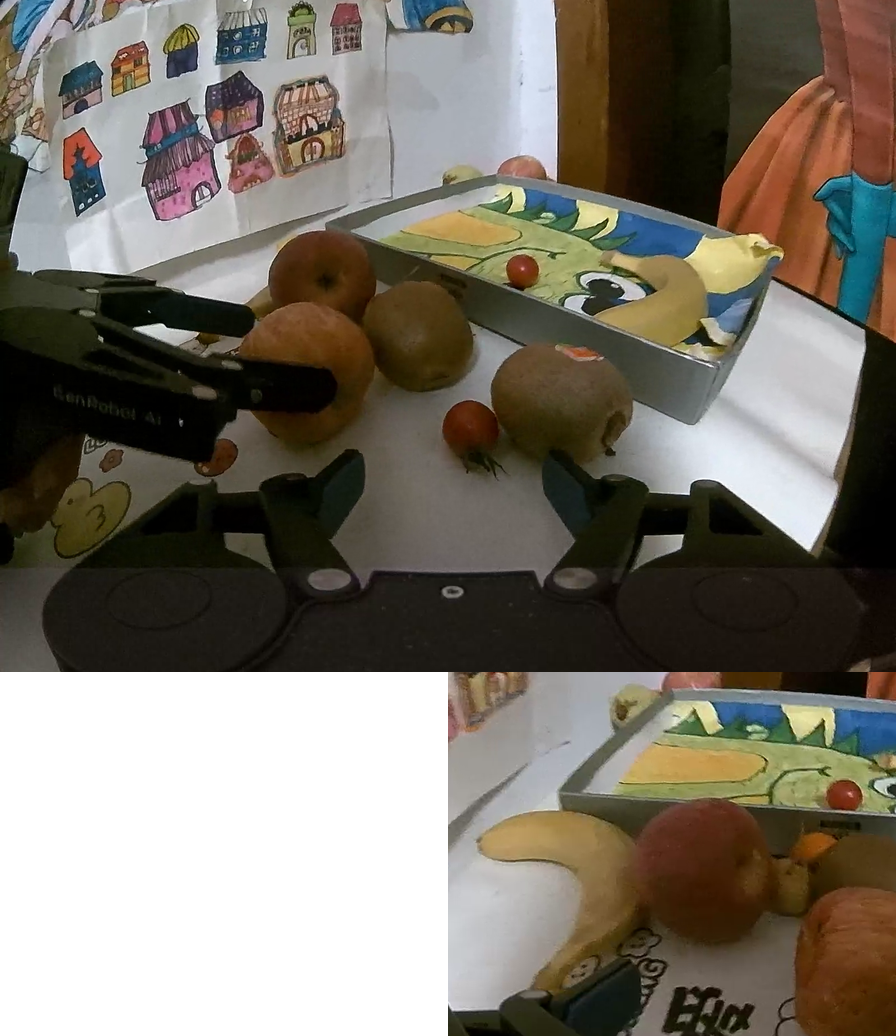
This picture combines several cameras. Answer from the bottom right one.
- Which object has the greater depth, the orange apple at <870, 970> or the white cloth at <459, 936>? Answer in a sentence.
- Between the orange apple at <870, 970> and the white cloth at <459, 936>, the one lying at greater depth is the white cloth.
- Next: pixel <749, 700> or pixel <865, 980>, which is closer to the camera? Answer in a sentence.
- The nearer to the camera, of pixel <749, 700> and pixel <865, 980>, is pixel <865, 980>.
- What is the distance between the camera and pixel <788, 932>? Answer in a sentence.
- The depth of pixel <788, 932> is 249 mm.
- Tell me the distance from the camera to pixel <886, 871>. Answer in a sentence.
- The camera's distance to pixel <886, 871> comes out to 216 mm.
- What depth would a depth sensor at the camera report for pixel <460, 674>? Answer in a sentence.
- Seen from the camera, pixel <460, 674> lies at a depth of 294 mm.
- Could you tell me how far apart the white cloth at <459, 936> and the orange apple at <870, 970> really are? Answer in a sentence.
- The distance of the white cloth at <459, 936> from the orange apple at <870, 970> is about 220 mm.
